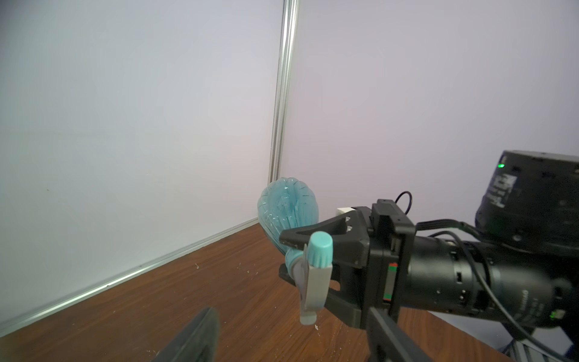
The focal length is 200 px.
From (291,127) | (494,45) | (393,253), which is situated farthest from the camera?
(291,127)

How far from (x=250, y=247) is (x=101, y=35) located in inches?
19.40

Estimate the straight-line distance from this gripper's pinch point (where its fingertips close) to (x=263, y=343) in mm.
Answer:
328

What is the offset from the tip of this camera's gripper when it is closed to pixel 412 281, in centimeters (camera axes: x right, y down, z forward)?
(9.0, 0.8, 5.3)

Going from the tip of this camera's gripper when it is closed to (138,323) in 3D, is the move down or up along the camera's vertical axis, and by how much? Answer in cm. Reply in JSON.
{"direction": "down", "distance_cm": 16.1}

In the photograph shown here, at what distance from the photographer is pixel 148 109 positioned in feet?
1.303

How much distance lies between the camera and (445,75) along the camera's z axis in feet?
1.364

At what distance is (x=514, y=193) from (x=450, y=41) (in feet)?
1.391

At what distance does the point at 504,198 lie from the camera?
0.142m

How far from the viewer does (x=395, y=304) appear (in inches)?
5.78

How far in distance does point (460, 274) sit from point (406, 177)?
39.9 centimetres

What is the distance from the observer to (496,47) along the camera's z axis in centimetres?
36.8

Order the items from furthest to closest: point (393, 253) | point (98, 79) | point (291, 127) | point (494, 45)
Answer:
point (291, 127) → point (494, 45) → point (98, 79) → point (393, 253)

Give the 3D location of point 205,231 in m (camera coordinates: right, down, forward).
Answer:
(-0.244, 0.098, 0.590)

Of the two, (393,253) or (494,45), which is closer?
(393,253)

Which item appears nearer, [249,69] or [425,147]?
[425,147]

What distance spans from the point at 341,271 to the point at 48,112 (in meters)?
0.465

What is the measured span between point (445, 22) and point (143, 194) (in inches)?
27.60

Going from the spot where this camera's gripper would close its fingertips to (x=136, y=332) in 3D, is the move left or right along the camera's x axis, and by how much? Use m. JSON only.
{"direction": "left", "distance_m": 0.262}

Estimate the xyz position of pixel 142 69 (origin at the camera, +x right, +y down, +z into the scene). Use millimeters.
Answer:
(-270, -216, 371)

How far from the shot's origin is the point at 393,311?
14.8 centimetres

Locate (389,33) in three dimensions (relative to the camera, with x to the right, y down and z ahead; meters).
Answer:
(0.224, -0.342, 0.457)

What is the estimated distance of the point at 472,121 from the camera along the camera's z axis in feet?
1.334

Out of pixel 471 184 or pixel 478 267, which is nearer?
pixel 478 267

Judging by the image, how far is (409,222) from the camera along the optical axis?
0.474 ft

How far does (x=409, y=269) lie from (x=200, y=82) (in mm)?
509

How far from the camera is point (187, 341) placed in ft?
0.231
